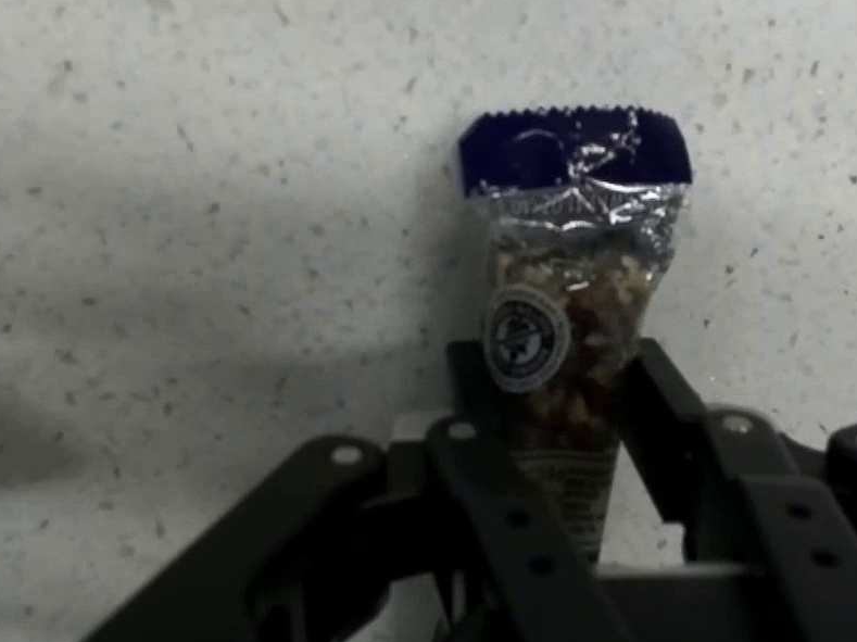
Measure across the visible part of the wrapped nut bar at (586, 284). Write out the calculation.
Real size ≈ 7.6 cm
Opposite edges: (568, 107), (608, 501)
Size in the image = √((608 - 568)² + (501 - 107)²) = 396 px
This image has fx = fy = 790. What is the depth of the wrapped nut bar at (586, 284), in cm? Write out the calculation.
Depth = focal length · real size / size in the image = 790 · 7.6 / 396 = 15.2 cm
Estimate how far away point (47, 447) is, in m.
0.174
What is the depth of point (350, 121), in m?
0.156
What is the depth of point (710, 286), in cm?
17.2
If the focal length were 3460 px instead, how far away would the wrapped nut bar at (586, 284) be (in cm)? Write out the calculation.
Depth = focal length · real size / size in the image = 3460 · 7.6 / 396 = 66.4 cm
